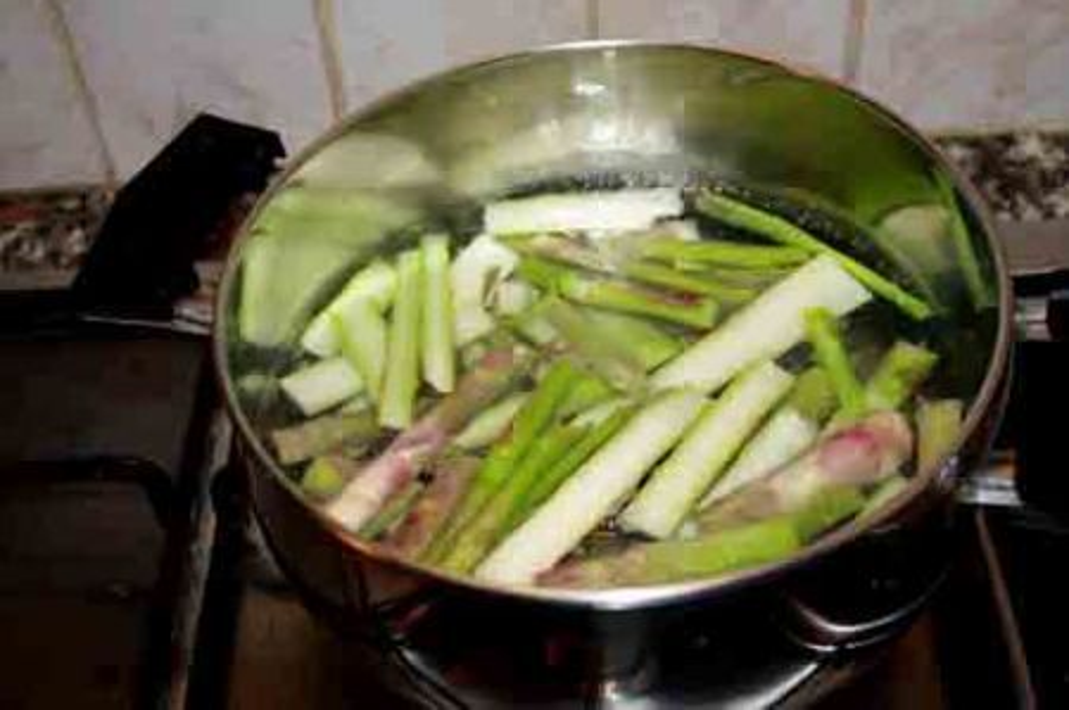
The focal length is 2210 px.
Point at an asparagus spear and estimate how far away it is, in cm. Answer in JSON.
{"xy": [711, 549], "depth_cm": 59.2}
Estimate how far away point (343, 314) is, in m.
0.706
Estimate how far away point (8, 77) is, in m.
0.775
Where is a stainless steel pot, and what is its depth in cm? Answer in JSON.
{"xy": [635, 143], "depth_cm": 74.3}
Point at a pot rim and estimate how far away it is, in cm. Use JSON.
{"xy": [654, 590], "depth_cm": 52.4}
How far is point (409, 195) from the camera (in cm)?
73.2
